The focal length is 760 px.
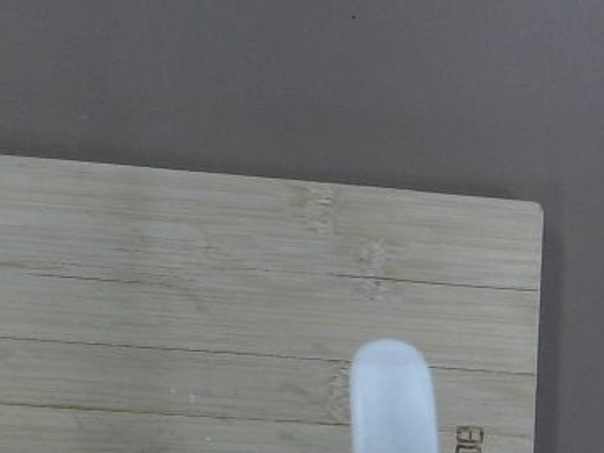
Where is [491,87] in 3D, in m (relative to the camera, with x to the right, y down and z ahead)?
(0.076, -0.055, 0.303)

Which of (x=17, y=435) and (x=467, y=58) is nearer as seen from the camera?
(x=17, y=435)

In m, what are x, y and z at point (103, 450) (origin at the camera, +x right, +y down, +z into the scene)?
(-0.068, 0.077, 0.263)

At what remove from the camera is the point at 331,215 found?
27.9 centimetres

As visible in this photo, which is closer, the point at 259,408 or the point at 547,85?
the point at 259,408

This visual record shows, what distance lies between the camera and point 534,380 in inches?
10.73

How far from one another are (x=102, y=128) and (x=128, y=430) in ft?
0.37

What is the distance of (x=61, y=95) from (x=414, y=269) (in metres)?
0.15

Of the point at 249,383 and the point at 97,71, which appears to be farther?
the point at 97,71

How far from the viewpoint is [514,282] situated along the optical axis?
27.8 centimetres

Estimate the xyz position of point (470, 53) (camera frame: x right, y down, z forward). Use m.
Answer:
(0.067, -0.069, 0.305)

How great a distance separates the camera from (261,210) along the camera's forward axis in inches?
10.95

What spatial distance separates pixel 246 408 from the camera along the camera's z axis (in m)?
0.27

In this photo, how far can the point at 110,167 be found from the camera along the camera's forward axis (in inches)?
10.97

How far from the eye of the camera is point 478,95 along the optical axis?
0.993ft

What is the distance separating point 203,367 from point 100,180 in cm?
7.6

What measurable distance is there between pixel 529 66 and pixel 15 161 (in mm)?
199

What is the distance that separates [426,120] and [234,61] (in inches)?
3.07

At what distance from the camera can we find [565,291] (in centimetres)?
29.2

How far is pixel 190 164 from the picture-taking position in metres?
0.29

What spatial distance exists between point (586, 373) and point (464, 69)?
0.424ft
